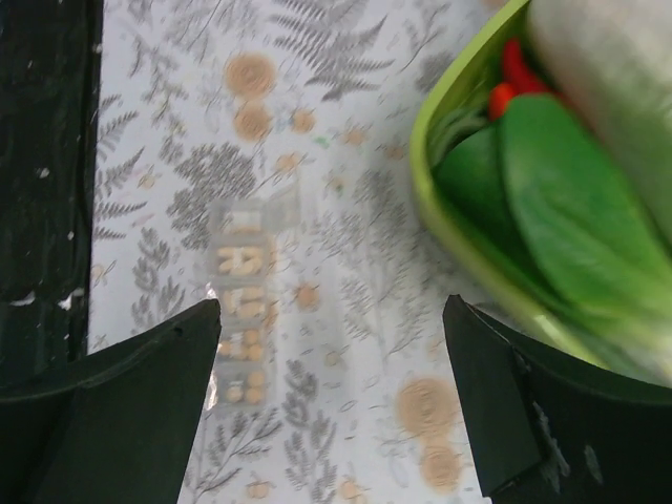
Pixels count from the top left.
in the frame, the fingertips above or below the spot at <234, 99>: below
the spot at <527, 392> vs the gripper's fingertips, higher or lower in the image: lower
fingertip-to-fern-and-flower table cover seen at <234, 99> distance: 23.9 centimetres
